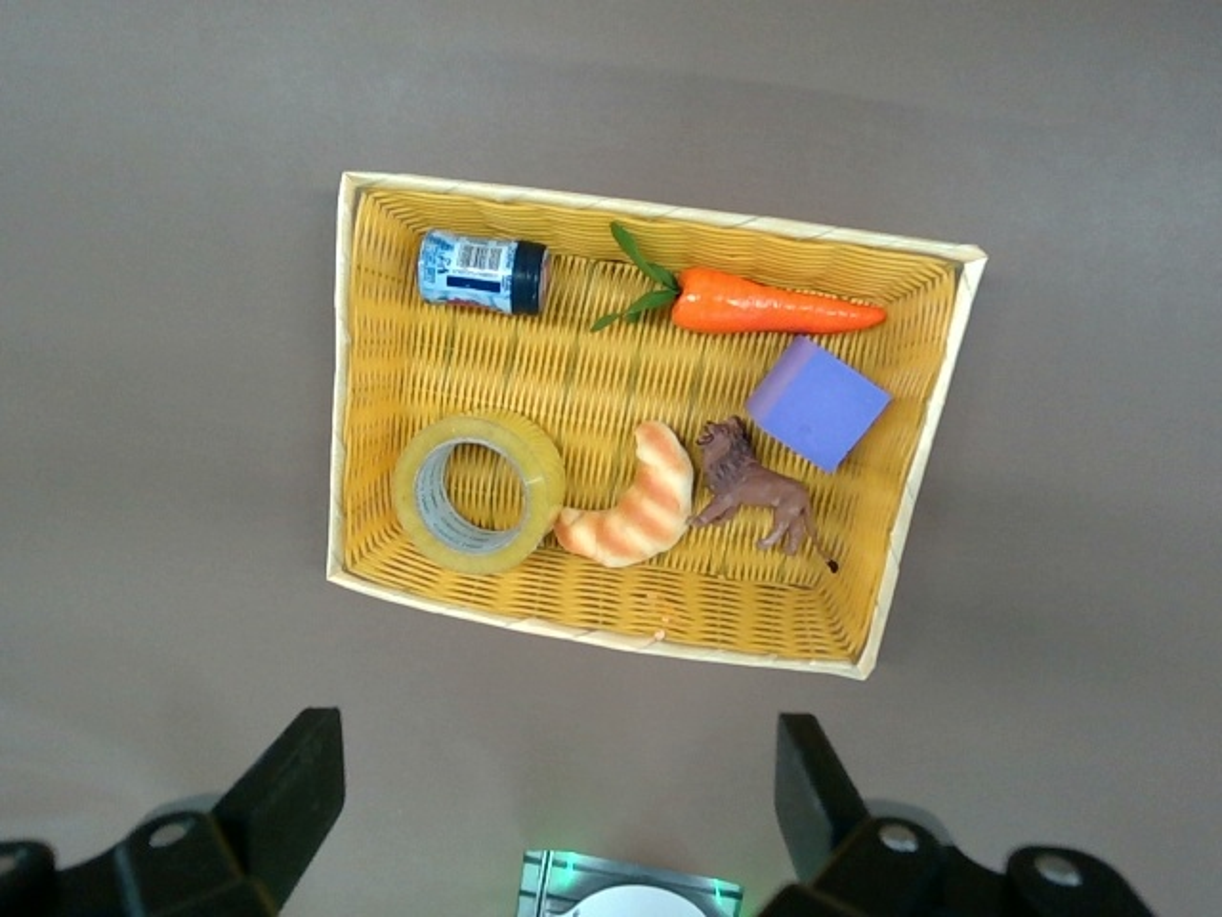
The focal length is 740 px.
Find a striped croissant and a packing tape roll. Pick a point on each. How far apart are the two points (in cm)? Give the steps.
Striped croissant: at (642, 526), depth ≈ 51.6 cm
Packing tape roll: at (443, 533), depth ≈ 52.1 cm
Offset in the image plane ≈ 14.0 cm
Depth offset = 52.1 - 51.6 = 0.5 cm
Distance = √(offset in the image plane² + depth offset²) = √(14.0² + 0.5²) = 14.0 cm
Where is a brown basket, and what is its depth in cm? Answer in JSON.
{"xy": [722, 600], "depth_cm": 54.0}
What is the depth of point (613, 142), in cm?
48.8
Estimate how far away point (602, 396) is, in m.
0.531
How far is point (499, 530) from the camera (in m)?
0.565
